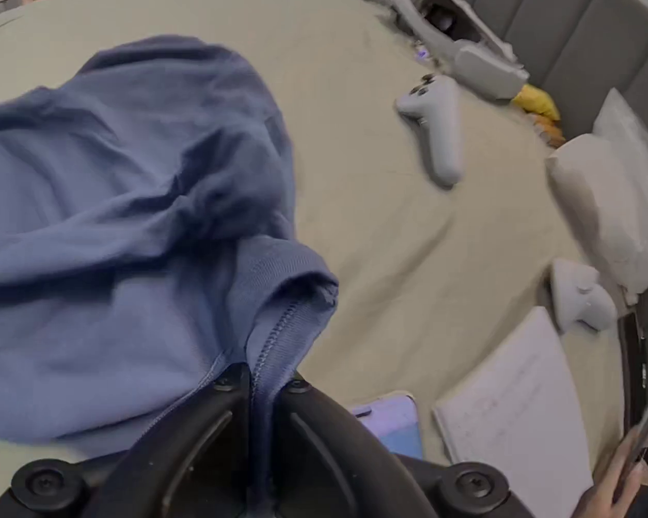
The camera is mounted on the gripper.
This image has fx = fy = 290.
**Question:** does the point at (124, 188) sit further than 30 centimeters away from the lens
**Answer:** no

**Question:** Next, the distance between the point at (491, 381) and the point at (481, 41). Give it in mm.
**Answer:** ~480 millimeters

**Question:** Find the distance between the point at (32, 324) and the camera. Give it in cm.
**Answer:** ~9.4 centimeters

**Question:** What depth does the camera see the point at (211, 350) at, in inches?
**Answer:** ~4.8 inches

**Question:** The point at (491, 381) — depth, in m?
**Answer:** ~0.173 meters

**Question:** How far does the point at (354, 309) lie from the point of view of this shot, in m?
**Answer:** ~0.168 meters

